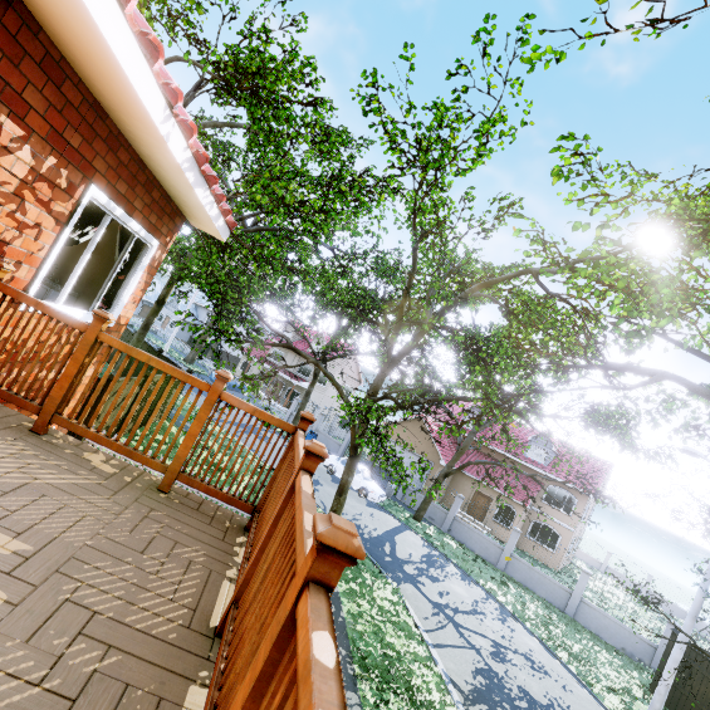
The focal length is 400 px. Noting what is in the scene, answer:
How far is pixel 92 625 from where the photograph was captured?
178cm

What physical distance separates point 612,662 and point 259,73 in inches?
1030

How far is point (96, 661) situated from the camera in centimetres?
163

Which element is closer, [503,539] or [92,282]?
[92,282]

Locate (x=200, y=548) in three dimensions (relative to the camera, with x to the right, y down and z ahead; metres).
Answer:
(-1.08, 1.34, 2.79)

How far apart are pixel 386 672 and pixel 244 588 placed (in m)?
9.36

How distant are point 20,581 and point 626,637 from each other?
2679cm

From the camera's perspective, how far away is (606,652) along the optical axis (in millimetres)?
18840

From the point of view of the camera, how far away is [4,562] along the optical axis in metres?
1.85

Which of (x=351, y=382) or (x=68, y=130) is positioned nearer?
(x=68, y=130)

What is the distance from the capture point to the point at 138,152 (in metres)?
4.23

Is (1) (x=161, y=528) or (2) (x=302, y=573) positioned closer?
(2) (x=302, y=573)

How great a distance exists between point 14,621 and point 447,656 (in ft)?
43.1

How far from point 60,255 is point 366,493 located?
2110 centimetres

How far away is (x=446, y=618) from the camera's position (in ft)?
46.0

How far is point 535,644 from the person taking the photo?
1596 cm

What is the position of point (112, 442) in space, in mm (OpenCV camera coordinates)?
(-1996, 716, 3233)

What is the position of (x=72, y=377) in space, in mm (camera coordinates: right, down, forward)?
(-2305, 180, 3179)

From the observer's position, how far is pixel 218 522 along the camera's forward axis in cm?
328

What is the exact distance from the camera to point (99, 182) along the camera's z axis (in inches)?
155

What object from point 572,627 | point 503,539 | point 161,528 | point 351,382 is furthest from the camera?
point 351,382

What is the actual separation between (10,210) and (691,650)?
2352 cm

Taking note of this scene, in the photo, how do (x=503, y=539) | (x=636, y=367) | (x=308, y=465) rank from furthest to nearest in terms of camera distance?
(x=503, y=539) > (x=636, y=367) > (x=308, y=465)
